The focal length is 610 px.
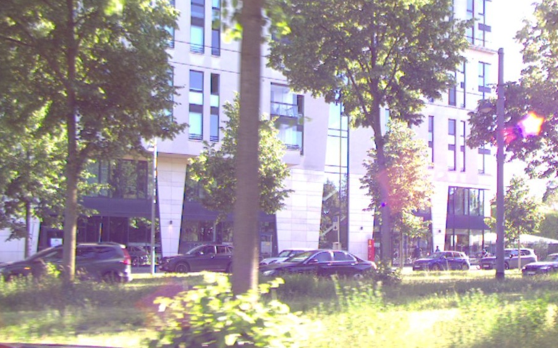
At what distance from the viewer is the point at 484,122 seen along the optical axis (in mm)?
24913

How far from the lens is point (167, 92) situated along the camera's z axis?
674 inches

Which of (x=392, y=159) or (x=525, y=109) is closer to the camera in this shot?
(x=525, y=109)

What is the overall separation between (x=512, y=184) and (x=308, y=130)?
16269 mm

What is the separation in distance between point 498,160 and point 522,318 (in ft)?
54.2

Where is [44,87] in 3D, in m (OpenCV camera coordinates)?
(-5.70, -2.00, 15.57)

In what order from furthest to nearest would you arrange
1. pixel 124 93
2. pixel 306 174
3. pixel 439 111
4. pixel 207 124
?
1. pixel 439 111
2. pixel 306 174
3. pixel 207 124
4. pixel 124 93

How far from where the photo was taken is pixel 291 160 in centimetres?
4709

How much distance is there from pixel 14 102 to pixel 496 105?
645 inches

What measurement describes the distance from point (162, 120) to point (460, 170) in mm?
42026

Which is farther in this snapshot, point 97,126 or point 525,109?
point 525,109

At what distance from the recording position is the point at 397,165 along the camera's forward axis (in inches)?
1344

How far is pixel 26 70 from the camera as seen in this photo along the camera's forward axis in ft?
54.6

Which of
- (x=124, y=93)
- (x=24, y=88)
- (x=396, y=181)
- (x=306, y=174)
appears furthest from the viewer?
(x=306, y=174)

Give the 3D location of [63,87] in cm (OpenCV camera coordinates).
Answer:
(-536, -205, 1586)

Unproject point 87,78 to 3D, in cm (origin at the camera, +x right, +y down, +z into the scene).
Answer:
(-535, -254, 1782)

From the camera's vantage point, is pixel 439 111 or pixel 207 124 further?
pixel 439 111

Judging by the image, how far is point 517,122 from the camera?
24.8m

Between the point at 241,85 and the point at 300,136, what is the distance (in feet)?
138

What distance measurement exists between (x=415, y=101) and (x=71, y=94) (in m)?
11.9

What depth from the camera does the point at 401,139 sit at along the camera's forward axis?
35.5 metres

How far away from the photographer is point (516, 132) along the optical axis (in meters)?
23.8

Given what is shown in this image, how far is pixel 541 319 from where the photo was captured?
7.38m
